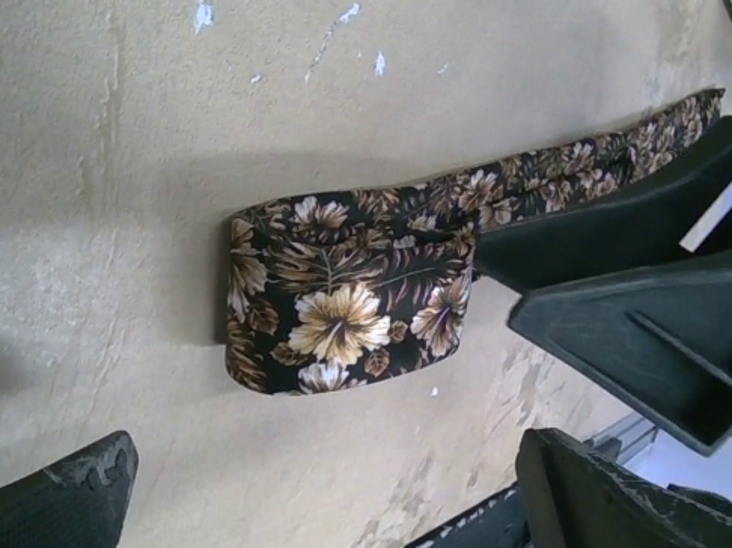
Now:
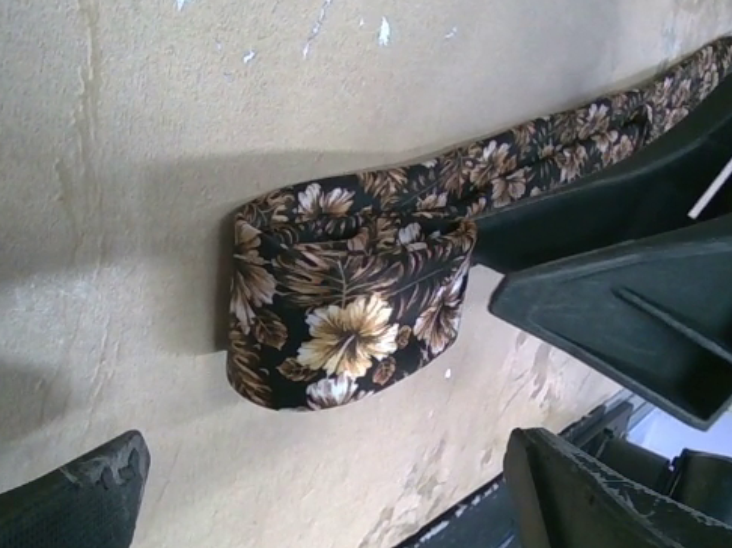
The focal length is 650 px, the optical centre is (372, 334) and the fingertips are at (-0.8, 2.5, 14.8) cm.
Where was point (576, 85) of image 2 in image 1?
[560, 124]
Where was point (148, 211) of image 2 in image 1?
[158, 211]
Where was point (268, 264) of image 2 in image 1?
[260, 254]
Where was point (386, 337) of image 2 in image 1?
[376, 329]
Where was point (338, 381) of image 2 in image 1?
[328, 367]
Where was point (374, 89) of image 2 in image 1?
[369, 115]
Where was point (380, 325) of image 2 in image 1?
[368, 315]
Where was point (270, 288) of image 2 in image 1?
[262, 276]
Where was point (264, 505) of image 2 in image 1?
[252, 503]
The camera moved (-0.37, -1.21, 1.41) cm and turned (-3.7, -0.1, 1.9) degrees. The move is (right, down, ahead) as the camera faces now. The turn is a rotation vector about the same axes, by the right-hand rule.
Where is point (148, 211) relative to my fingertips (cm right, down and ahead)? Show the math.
Same point in image 1: (158, 211)
Lens distortion: small
Without the rotation = (158, 211) rotated by (3.7, 0.1, -1.9) degrees = (152, 174)
Disparity in y = 174 - 211 = -37 px
Pixels from centre = 174 - 334 = -160 px
Depth = (focal length · move down - pixels from centre · move ahead) / disparity = (650 · (-1.21) - (-160) · 1.41) / (-37) = (-786.5 - (-225.6)) / (-37) = -560.9 / (-37) = 15.2 cm
Right of the camera = (x - centre x) · depth / focal length = (148 - 372) · 15.2 / 650 = -5.2 cm
Down from the camera = (y - centre y) · depth / focal length = (211 - 334) · 15.2 / 650 = -2.9 cm
From the fingertips = (right, down, depth) - fingertips = (-5.2, -2.9, 15.2) - (-0.8, 2.5, 14.8) = (-4.4, -5.4, 0.4) cm
Between the fingers? no
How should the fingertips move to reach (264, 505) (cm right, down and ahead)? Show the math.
Same point in image 1: (252, 503)
Lens distortion: small
Without the rotation = (252, 503) rotated by (3.7, 0.1, -1.9) degrees = (260, 463)
Disparity in y = 463 - 505 = -42 px
Pixels from centre = 463 - 334 = 129 px
Depth = (focal length · move down - pixels from centre · move ahead) / disparity = (650 · (-1.21) - 129 · 1.41) / (-42) = (-786.5 - 181.89) / (-42) = -968.39 / (-42) = 23.1 cm
Right of the camera = (x - centre x) · depth / focal length = (264 - 372) · 23.1 / 650 = -3.8 cm
Down from the camera = (y - centre y) · depth / focal length = (505 - 334) · 23.1 / 650 = 6.1 cm
From the fingertips = (right, down, depth) - fingertips = (-3.8, 6.1, 23.1) - (-0.8, 2.5, 14.8) = (-3.0, 3.6, 8.3) cm
Between the fingers? no
